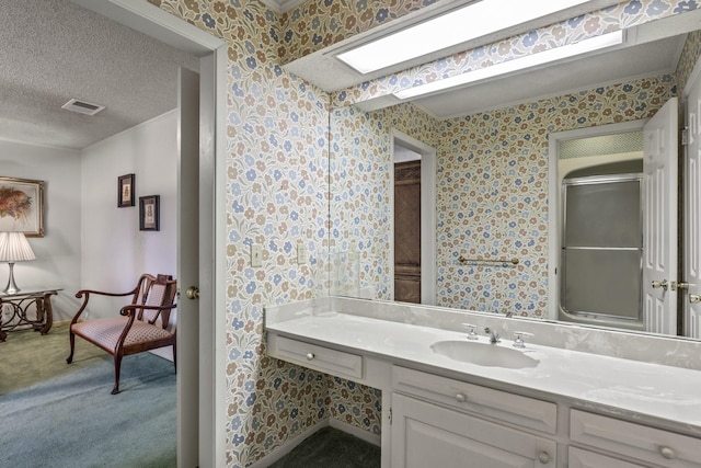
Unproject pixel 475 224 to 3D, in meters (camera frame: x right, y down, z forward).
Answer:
(0.61, -0.05, 1.71)

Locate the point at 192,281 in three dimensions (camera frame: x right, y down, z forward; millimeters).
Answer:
(-789, 235, 1743)

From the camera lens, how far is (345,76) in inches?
76.1

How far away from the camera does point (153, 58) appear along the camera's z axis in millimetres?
2453

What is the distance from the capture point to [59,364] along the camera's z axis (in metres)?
3.31

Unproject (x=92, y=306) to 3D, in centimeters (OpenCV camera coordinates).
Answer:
(-355, 100, 482)

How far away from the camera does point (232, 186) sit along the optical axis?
5.40ft

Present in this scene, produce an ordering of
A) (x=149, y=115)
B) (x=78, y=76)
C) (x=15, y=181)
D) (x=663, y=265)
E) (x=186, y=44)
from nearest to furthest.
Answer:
(x=663, y=265) < (x=186, y=44) < (x=78, y=76) < (x=149, y=115) < (x=15, y=181)

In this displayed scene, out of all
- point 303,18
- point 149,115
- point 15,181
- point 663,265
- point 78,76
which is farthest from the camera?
point 15,181

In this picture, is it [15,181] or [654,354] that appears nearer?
[654,354]

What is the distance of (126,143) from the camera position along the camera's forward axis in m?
4.11

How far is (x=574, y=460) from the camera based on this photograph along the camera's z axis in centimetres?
101

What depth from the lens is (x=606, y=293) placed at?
4.47 ft

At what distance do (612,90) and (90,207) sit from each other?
5781 millimetres

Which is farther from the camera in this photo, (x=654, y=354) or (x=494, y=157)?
(x=494, y=157)

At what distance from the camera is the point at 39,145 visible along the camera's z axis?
4672mm

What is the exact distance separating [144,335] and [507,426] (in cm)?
292

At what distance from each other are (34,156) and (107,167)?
1.13 m

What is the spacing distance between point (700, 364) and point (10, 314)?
647 centimetres

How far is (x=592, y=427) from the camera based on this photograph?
0.98 meters

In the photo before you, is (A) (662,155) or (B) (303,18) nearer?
(A) (662,155)

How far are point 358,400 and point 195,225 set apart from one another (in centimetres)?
139

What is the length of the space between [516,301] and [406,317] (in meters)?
0.55
